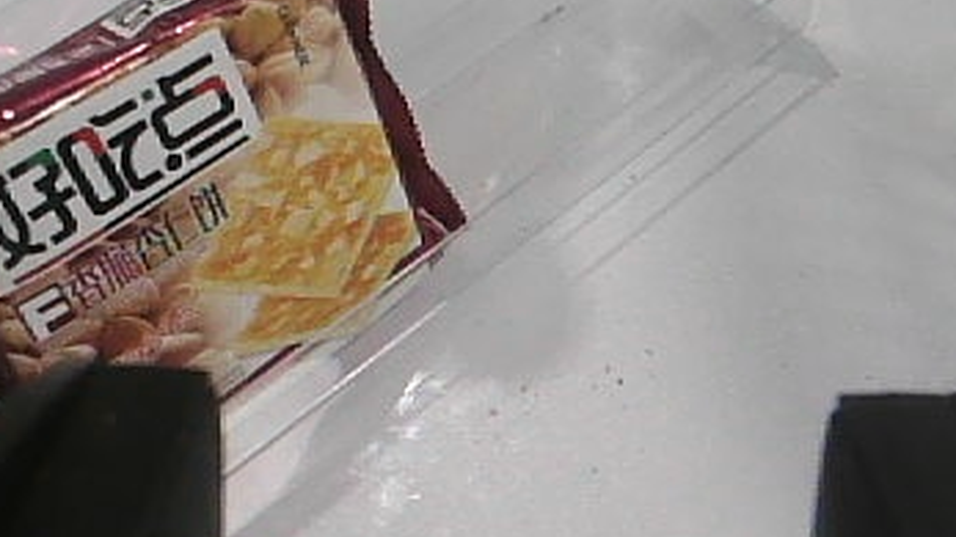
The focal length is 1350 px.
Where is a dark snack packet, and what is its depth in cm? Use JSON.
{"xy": [194, 185], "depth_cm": 36.0}
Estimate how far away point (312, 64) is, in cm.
37.5
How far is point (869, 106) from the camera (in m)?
0.50
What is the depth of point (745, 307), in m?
0.44
